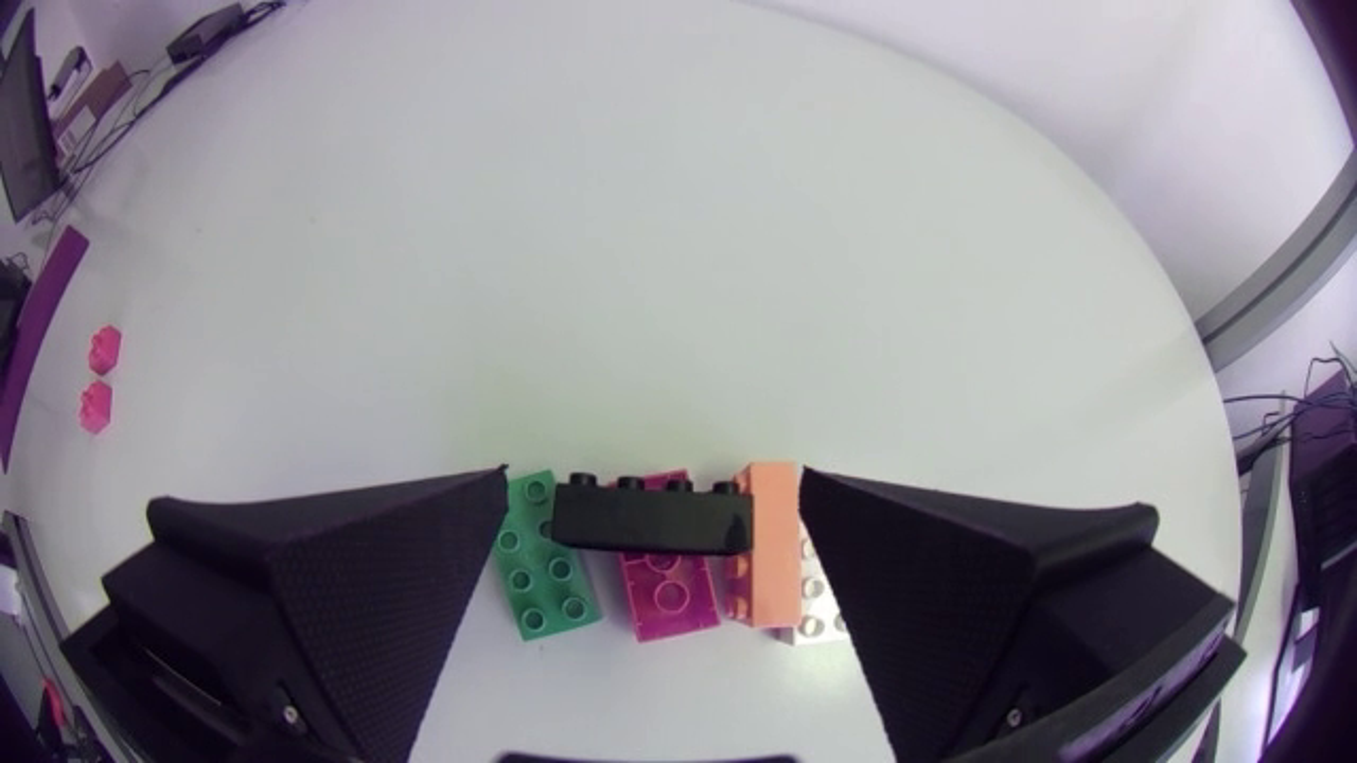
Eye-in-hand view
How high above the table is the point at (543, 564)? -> 1.9 cm.
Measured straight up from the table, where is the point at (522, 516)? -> 1.9 cm.
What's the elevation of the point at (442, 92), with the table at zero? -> 0.0 cm.
